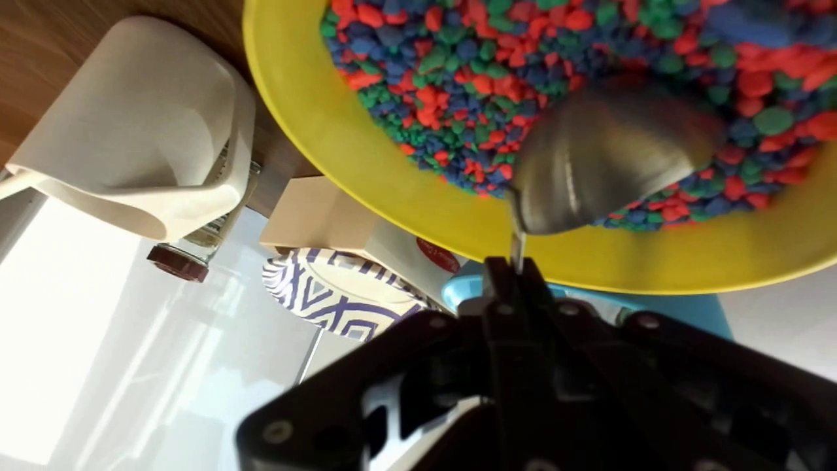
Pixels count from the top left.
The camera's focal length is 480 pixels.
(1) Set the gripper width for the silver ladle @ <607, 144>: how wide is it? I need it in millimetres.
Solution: 34 millimetres
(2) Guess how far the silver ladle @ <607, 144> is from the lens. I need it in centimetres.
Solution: 12.8 centimetres
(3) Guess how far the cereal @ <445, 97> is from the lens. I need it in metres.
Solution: 0.178 metres
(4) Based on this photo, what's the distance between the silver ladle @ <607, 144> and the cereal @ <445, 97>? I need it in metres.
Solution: 0.070 metres
